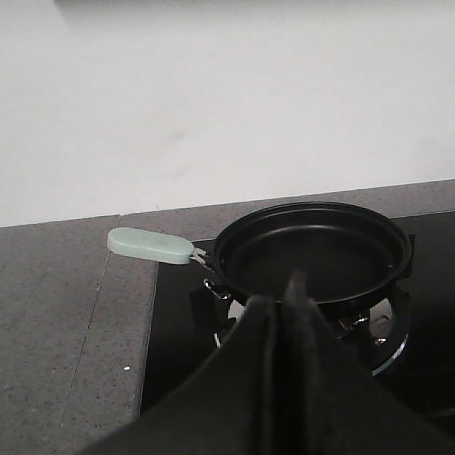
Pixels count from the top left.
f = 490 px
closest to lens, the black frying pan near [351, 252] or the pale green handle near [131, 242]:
The pale green handle
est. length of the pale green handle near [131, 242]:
6.5 cm
